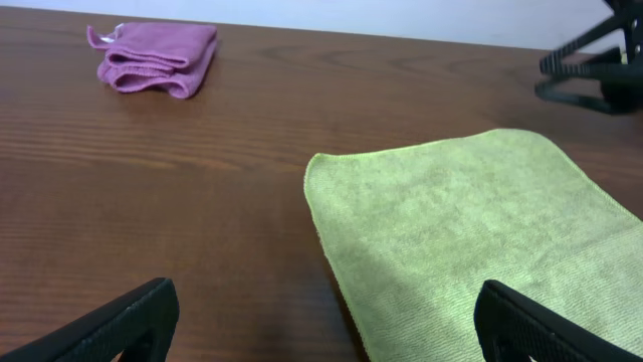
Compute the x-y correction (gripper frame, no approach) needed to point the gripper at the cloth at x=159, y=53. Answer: 18.6cm left; 4.1cm up
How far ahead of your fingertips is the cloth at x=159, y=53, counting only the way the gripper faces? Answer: 32.1cm
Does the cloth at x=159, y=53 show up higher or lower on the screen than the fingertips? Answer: higher
